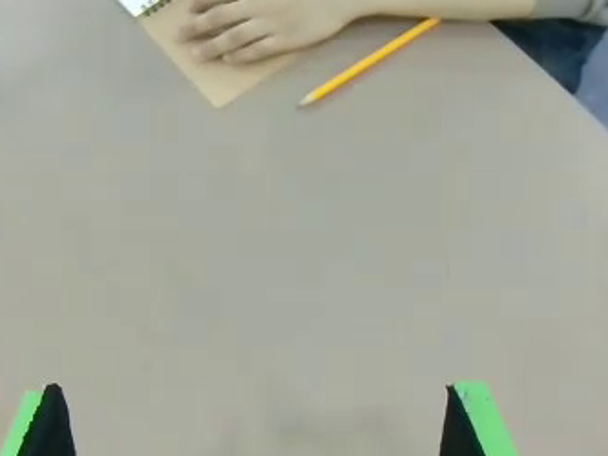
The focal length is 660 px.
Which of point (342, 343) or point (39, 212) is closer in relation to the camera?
point (342, 343)

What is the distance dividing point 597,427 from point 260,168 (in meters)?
0.35

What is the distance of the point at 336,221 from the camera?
0.54 metres

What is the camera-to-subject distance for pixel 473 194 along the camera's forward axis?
541 millimetres

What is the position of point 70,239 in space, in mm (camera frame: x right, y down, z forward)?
(-196, 10, 534)

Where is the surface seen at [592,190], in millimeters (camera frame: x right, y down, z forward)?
(250, -32, 539)

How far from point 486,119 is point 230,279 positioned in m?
0.26

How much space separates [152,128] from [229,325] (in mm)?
190

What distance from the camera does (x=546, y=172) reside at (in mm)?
546

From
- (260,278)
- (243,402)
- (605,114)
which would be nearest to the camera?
(243,402)

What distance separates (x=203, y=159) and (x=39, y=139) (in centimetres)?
15.8

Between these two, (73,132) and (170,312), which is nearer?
(170,312)

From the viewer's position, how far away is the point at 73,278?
52.2 centimetres

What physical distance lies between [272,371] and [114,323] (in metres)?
0.13

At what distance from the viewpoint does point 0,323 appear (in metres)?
0.51

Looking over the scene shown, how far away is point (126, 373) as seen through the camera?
0.49m

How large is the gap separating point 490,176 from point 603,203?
10.4 centimetres

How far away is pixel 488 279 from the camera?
514 mm

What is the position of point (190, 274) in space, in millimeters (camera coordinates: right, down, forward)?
(-90, 37, 522)

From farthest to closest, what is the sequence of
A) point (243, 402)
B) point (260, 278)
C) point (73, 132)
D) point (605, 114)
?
point (605, 114), point (73, 132), point (260, 278), point (243, 402)

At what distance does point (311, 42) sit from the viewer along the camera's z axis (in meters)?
0.58

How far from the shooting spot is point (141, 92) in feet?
1.92
